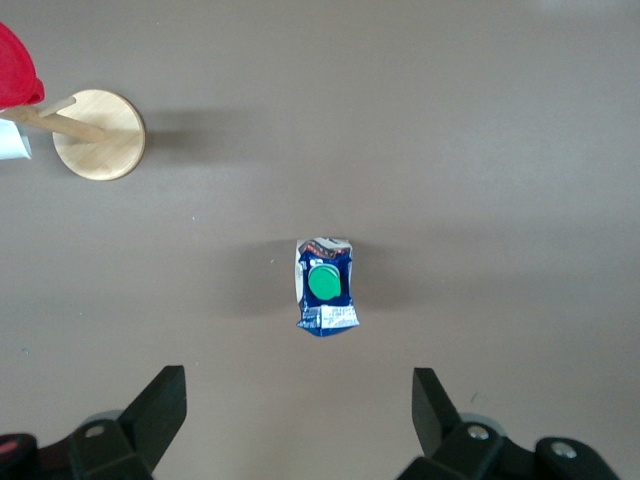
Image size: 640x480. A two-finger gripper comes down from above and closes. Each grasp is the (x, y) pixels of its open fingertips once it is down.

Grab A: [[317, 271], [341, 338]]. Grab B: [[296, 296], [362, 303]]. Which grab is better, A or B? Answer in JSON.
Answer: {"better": "B", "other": "finger_hits_object"}

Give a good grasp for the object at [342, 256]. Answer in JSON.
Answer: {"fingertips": [[292, 289], [361, 291]]}

